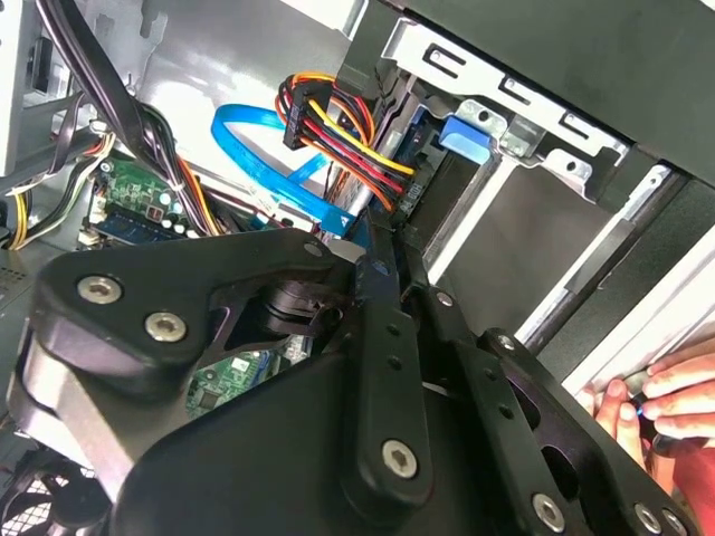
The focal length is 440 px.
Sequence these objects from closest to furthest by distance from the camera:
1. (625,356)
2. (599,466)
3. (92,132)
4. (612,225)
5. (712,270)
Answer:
(599,466), (612,225), (92,132), (712,270), (625,356)

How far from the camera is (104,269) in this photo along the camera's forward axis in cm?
7.6

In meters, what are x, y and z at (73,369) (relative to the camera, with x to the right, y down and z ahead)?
(-0.044, 0.016, 0.068)

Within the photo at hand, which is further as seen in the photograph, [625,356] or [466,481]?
[625,356]

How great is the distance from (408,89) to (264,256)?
112 millimetres

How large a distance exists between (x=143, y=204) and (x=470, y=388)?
0.288m

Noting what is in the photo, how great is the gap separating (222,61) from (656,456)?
0.479 meters

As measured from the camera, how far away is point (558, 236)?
7.68 inches

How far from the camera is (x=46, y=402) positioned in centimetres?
7.3

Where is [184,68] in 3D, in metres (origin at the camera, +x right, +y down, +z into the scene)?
(-0.110, -0.127, 0.283)

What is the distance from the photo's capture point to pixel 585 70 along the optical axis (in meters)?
0.122

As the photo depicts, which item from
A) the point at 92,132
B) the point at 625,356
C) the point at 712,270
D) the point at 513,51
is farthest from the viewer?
the point at 625,356

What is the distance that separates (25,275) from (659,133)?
0.367 m

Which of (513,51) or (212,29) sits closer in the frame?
(513,51)

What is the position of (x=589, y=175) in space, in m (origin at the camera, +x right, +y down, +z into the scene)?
(0.080, -0.030, 0.151)

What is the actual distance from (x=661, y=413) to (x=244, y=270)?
1.362 ft

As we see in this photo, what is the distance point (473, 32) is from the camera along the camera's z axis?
11.8 centimetres

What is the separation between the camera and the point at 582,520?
6.8 cm

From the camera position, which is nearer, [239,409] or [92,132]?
[239,409]

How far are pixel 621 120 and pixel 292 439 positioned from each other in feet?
0.417

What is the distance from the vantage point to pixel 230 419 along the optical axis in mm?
68

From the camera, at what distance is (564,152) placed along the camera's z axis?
14.8 centimetres

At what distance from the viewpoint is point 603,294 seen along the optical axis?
0.156 metres
